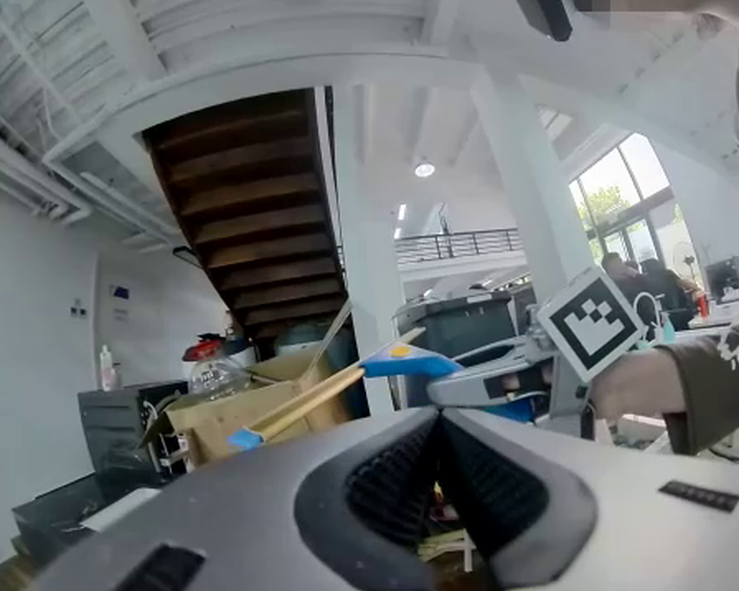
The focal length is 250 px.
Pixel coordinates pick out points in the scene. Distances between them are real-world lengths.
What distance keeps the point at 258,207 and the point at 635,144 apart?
792.5cm

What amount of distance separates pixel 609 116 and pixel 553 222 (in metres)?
1.882

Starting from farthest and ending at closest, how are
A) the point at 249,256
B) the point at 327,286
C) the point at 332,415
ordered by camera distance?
the point at 327,286 → the point at 249,256 → the point at 332,415

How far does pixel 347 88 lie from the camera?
1253 millimetres

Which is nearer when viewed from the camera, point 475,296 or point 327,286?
point 475,296

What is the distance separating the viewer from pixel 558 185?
0.870 m

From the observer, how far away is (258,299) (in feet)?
8.814

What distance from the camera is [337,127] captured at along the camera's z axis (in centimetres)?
119.8

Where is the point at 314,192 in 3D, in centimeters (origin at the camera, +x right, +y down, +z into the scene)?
(-46.1, -81.0, 193.5)

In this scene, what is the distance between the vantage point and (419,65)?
112.7 cm

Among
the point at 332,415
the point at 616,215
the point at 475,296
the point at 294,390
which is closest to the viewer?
the point at 294,390

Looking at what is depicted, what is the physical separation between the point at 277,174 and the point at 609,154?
25.270 ft

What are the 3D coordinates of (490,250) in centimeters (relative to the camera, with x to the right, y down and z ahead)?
(325.5, -125.5, 613.6)

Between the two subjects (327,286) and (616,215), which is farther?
(616,215)

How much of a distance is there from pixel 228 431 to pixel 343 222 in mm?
904

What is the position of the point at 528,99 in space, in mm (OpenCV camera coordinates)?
(833, -1128, 983)

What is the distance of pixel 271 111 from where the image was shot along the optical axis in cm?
148.5

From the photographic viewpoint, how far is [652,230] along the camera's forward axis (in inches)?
129.96

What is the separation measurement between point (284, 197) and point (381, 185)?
3.573 m

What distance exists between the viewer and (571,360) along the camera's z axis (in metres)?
0.137

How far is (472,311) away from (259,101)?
196.8 cm

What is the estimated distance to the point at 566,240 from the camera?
0.818 meters

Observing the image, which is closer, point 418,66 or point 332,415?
point 332,415
